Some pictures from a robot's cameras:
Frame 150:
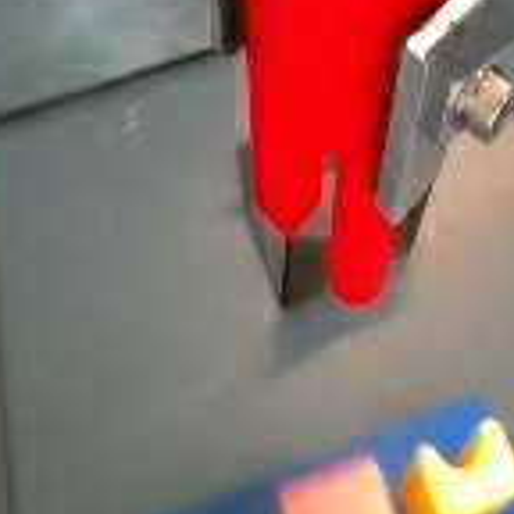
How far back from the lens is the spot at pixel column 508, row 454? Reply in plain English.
Estimated at 29.3 cm.
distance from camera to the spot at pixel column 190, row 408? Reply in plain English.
I'd estimate 40.6 cm.
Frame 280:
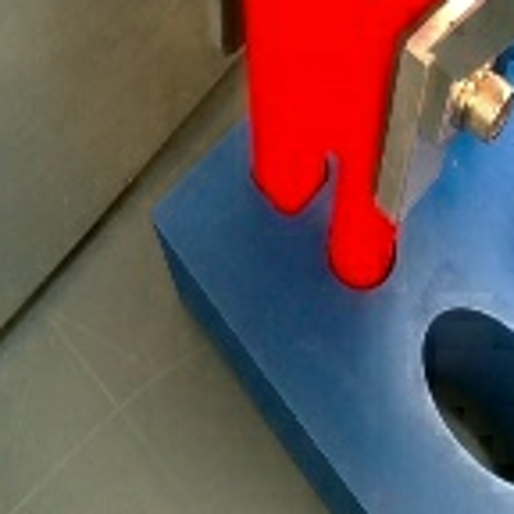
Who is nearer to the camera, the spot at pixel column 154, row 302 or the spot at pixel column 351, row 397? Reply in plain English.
The spot at pixel column 351, row 397 is closer.
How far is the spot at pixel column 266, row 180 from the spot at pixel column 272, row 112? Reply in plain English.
2.7 cm
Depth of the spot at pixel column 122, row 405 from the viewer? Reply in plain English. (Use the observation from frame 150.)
Estimated at 40.7 cm.
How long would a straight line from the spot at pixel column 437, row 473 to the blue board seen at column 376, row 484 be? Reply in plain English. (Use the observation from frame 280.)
Around 1.7 cm.
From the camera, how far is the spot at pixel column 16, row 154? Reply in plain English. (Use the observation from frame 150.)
49.8 cm.
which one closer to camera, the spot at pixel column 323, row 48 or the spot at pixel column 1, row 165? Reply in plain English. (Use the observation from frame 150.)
The spot at pixel column 323, row 48 is closer.
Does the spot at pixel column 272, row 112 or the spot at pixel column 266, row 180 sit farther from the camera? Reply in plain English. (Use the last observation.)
The spot at pixel column 266, row 180 sits farther back.
